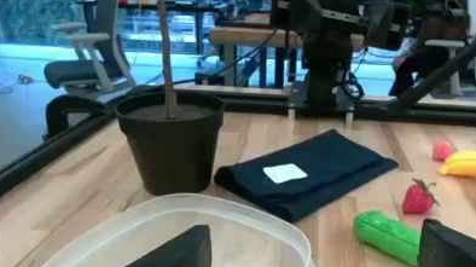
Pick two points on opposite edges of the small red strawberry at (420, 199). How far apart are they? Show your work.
Physical span: about 3.6 cm
Edge pixels: (420, 180), (420, 213)
Span in the image = 213 - 180 = 33 px
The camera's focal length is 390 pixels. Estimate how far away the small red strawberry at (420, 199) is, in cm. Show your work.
Depth = focal length * physical span / span in the image = 390 * 3.6 / 33 = 42.5 cm
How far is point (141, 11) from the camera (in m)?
4.187
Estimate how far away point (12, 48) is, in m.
4.504
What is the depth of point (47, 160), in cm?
52.2
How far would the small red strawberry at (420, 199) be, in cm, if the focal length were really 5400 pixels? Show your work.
Depth = focal length * physical span / span in the image = 5400 * 3.6 / 33 = 589.1 cm
